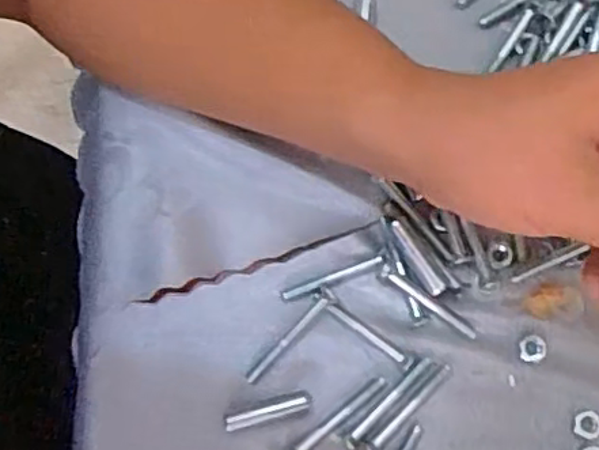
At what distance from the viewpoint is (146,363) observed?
0.364 metres

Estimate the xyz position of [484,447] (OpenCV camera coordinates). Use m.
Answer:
(0.085, 0.103, 0.354)

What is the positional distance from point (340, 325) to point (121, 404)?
10.8 centimetres

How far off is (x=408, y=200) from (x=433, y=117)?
0.095 meters

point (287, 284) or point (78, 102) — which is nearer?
point (287, 284)

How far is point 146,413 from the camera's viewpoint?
0.361m

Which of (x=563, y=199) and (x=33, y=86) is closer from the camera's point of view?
(x=563, y=199)

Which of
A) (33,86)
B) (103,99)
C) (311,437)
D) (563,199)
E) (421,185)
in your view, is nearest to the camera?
(563,199)

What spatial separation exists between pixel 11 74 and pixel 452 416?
3.451 feet

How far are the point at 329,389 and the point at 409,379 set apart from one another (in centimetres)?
3.7

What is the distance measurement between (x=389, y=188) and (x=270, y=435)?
0.129 metres

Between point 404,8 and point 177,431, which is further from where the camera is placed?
point 404,8

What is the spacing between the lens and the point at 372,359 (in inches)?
14.16

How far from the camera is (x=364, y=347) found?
361 mm

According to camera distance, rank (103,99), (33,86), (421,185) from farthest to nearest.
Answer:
1. (33,86)
2. (103,99)
3. (421,185)

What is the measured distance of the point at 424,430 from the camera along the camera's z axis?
1.161 ft

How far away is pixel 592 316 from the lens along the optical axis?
0.367 metres

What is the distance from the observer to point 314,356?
36.1 cm

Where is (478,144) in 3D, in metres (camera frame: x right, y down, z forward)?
(0.064, -0.029, 0.274)

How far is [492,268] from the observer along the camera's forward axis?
0.368 metres

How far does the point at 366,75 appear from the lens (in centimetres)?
29.3

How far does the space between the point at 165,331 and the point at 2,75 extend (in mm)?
977

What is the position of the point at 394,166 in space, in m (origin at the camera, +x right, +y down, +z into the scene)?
(0.037, -0.023, 0.301)
